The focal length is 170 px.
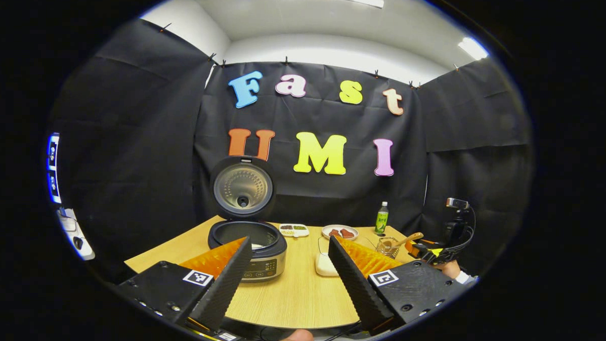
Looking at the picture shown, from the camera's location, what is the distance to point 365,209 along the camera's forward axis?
3.387ft

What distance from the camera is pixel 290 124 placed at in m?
1.028

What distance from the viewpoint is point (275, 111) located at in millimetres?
1017

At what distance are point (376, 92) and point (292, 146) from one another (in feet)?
2.802

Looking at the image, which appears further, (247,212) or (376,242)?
(376,242)

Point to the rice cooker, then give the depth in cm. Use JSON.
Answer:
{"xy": [267, 254], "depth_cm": 32.8}

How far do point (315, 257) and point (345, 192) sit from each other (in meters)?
0.584

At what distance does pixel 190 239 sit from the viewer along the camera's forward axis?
0.499m

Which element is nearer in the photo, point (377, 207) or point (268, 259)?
point (268, 259)

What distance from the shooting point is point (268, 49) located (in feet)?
3.394

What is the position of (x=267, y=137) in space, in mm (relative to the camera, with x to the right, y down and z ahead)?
(-230, -240, 1006)

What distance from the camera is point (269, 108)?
101.3 cm

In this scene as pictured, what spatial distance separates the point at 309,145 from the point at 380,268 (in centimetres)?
98.7

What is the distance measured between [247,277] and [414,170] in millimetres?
1259

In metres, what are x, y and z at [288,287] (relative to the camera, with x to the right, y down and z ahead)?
(-0.037, 0.376, 0.342)

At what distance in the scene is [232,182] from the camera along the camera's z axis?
1.544ft

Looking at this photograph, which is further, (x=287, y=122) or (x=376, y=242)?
(x=287, y=122)

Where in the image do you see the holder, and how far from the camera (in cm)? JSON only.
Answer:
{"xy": [388, 245], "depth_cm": 48.9}

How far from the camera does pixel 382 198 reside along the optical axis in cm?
103.3
